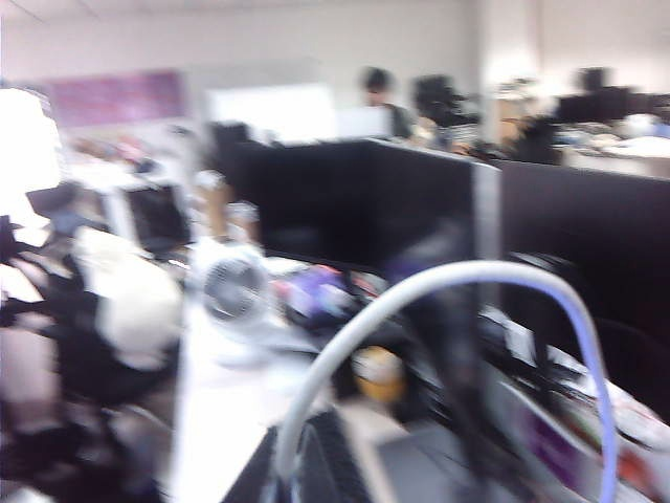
[request] closer one? the spot at pixel column 573, row 254 / the spot at pixel column 329, row 88
Answer in JSON.
[reply] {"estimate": "spot at pixel column 573, row 254"}
[request] does the camera sit more than 0.8 meters from the spot at pixel column 115, row 460
Answer in JSON.
[reply] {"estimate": true}
[request] what's the gap in depth from the spot at pixel column 208, row 354 to the spot at pixel column 233, row 33
Answer in metres. No need to be exact. Answer in JSON.
[reply] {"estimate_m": 3.4}
